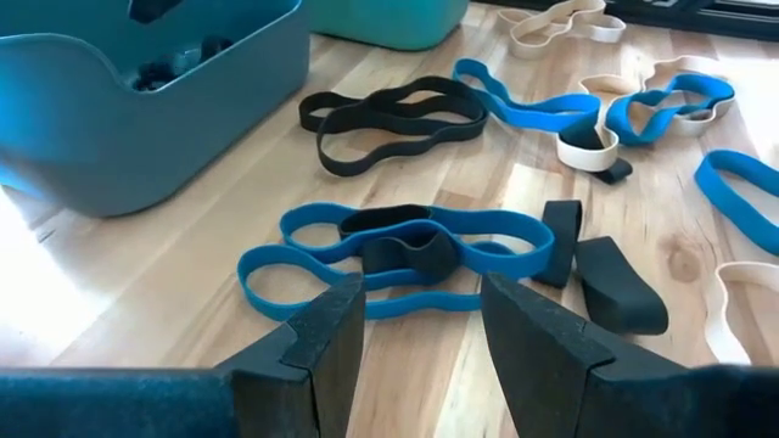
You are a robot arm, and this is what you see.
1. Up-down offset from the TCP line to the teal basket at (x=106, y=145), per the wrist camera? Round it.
up 2cm
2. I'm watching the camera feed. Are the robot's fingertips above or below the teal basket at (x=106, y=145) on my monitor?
below
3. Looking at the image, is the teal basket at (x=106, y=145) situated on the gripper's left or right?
left
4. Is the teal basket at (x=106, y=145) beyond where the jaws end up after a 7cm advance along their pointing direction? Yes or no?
yes
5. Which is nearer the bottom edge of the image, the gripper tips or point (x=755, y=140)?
the gripper tips
